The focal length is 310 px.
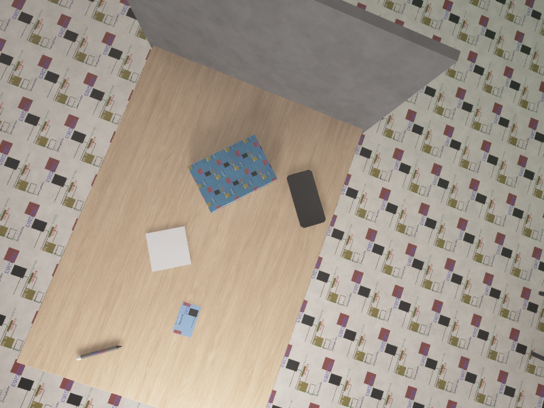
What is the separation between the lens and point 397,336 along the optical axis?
1.853 m

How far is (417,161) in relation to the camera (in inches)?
76.41

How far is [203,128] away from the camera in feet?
2.918

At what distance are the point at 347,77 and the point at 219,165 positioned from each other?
1.308ft

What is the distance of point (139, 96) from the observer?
34.58 inches

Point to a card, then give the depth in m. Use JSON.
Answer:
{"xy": [186, 319], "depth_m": 0.849}

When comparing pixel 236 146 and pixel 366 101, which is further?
pixel 236 146

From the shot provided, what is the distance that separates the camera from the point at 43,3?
70.44 inches

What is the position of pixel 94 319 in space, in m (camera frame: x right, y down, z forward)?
(-0.478, 0.310, 0.827)

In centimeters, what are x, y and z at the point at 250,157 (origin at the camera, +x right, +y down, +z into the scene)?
(-6.0, -13.1, 86.5)

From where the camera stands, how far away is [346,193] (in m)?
1.883

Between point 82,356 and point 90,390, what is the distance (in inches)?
45.99

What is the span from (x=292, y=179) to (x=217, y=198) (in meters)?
0.223

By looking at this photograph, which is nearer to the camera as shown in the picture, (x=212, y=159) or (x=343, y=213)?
(x=212, y=159)

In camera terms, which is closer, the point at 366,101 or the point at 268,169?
the point at 366,101

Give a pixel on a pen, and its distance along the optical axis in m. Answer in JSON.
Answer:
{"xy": [98, 352], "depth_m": 0.813}

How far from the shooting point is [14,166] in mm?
1714

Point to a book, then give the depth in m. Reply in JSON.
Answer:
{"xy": [232, 173], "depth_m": 0.858}

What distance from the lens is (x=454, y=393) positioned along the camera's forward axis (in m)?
1.863

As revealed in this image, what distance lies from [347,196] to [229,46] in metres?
1.307

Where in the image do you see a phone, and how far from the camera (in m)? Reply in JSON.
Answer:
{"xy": [306, 198], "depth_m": 0.895}
